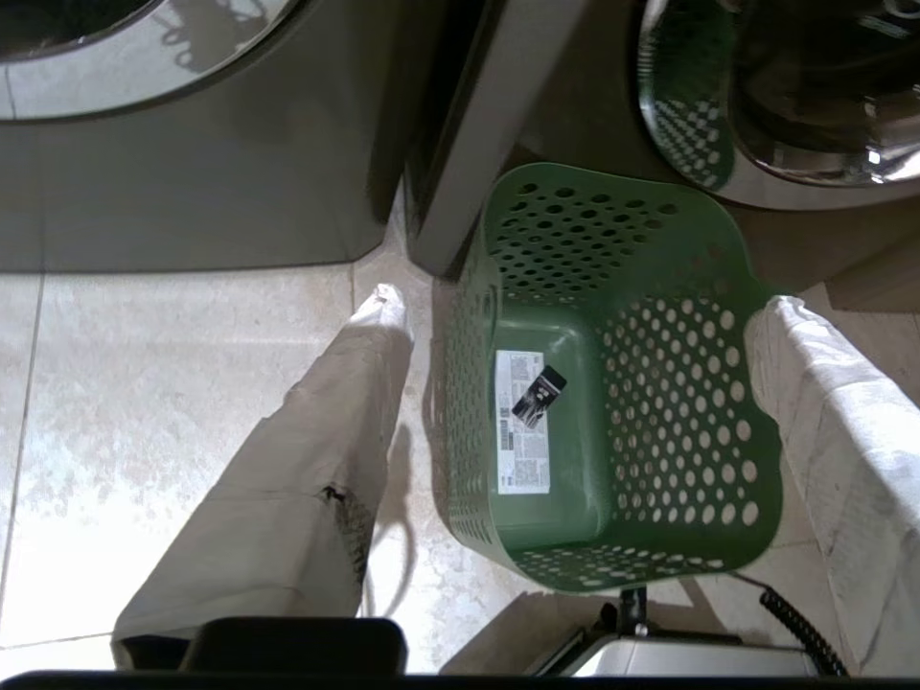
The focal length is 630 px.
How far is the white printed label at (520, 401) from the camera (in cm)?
82.8
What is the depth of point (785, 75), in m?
0.486
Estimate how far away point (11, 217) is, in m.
0.557
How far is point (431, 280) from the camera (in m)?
0.832
